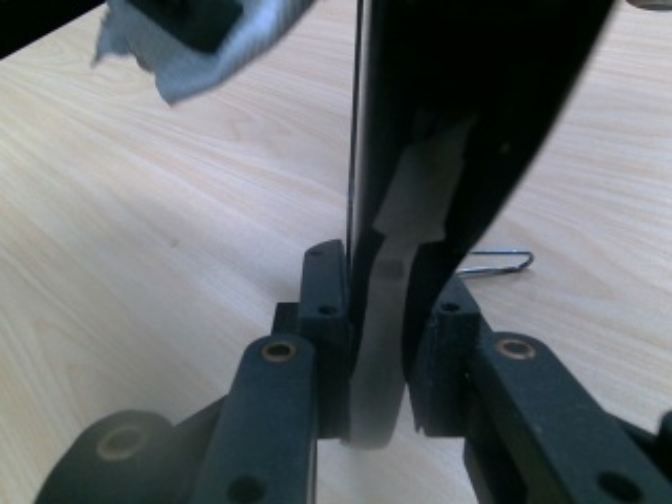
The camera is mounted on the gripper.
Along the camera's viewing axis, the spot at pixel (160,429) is 0.060 m out.
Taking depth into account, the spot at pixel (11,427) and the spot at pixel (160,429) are 0.199 m apart.
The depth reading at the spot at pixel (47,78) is 0.434 m.
